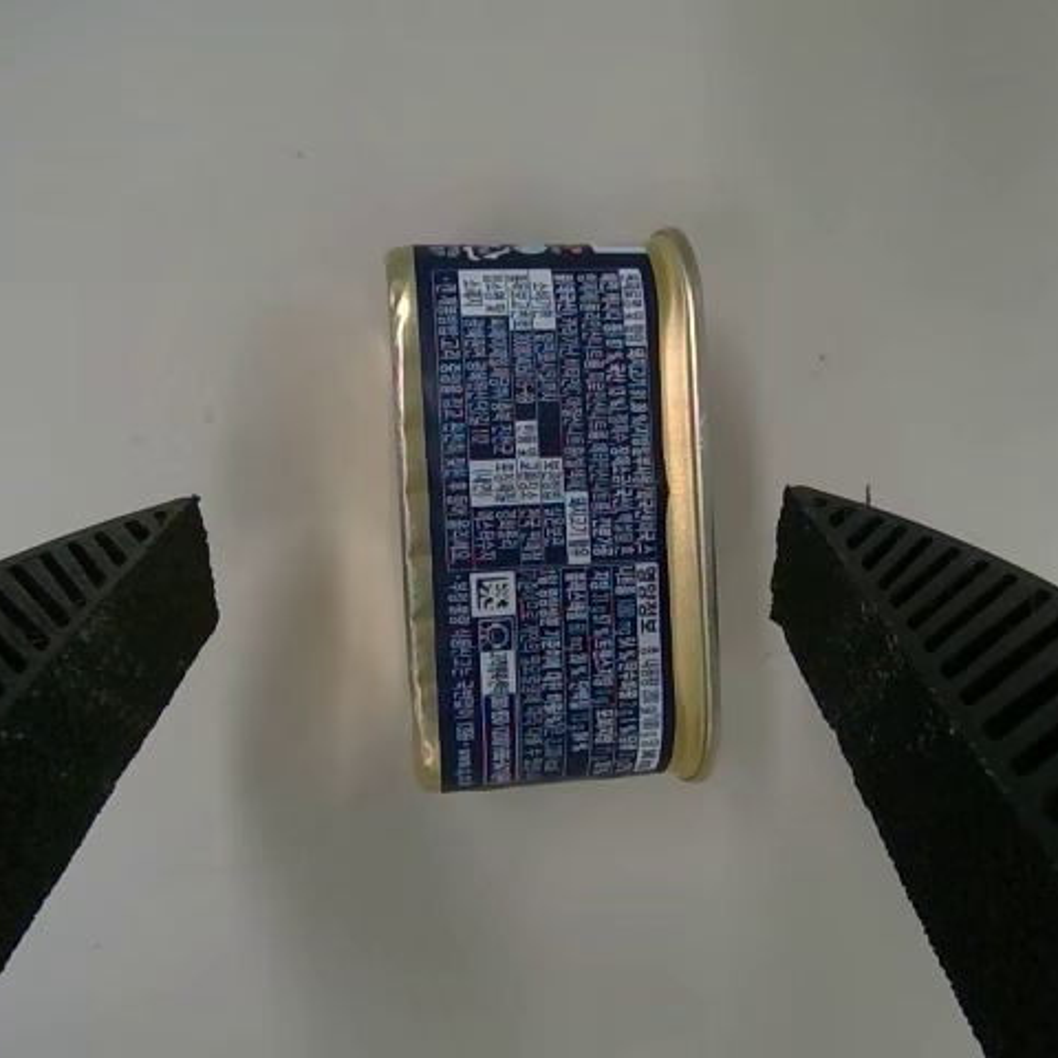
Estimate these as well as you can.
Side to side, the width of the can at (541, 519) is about 4.9 centimetres.
